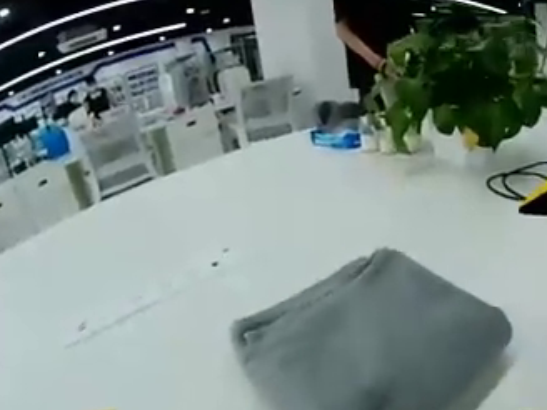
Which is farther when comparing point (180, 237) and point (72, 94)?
point (72, 94)

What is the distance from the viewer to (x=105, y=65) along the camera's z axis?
18.092 feet

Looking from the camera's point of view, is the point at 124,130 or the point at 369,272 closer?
the point at 369,272

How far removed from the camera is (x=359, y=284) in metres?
0.306

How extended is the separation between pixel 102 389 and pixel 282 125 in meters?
2.618

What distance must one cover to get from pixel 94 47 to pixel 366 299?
669.0cm

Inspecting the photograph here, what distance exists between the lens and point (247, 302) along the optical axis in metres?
0.376

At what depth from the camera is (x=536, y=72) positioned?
531mm

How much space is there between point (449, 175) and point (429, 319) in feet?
1.461

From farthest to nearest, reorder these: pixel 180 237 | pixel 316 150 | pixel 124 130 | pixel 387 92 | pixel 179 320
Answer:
pixel 124 130 → pixel 316 150 → pixel 387 92 → pixel 180 237 → pixel 179 320

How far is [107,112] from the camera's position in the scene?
2.882 m

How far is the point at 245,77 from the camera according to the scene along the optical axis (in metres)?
3.197

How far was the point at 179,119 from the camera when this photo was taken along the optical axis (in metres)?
2.548

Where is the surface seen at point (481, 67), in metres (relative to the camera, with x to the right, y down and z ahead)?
(0.345, -0.257, 0.510)

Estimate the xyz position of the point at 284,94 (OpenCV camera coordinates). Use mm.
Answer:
(62, -882, 2727)

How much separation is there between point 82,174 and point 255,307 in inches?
98.93

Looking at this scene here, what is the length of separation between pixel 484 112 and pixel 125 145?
7.880ft

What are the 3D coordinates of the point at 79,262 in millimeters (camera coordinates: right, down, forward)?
(-365, 90, 581)

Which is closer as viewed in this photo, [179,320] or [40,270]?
[179,320]

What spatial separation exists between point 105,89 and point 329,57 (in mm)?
4436

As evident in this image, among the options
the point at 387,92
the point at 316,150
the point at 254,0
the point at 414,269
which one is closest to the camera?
the point at 414,269

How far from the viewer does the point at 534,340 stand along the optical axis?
23.0 cm

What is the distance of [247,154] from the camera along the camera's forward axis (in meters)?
1.015
